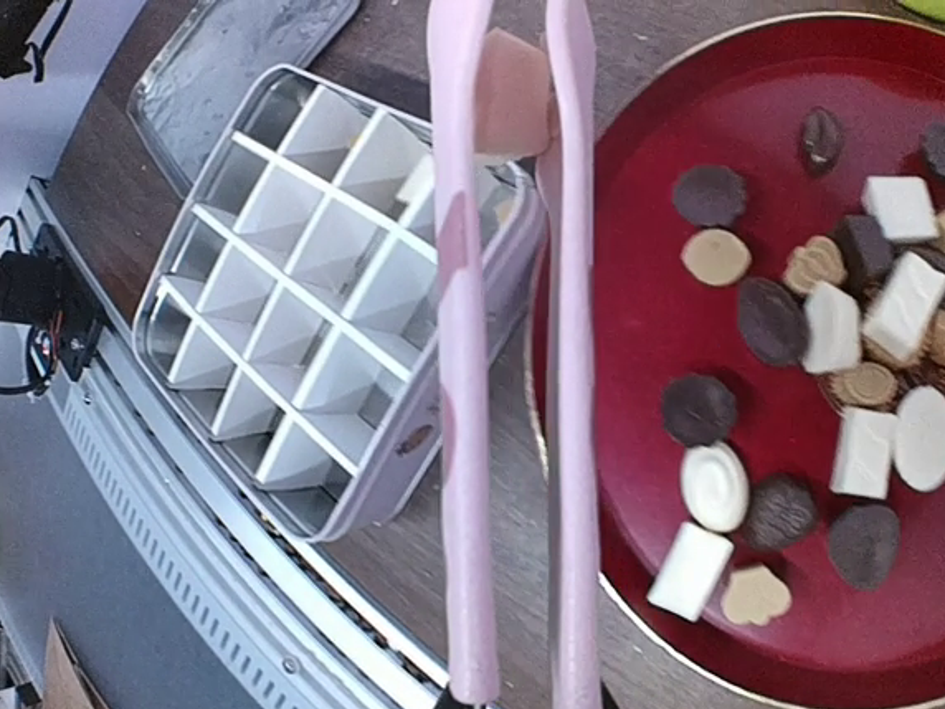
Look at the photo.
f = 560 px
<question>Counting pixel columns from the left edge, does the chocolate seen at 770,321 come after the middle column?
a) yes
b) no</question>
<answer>a</answer>
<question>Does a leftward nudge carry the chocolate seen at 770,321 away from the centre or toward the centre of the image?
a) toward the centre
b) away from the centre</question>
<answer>a</answer>
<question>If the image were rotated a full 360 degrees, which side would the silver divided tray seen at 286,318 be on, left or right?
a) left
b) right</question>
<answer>a</answer>
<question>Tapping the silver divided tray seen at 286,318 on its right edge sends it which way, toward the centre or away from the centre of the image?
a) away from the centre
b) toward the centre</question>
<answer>a</answer>
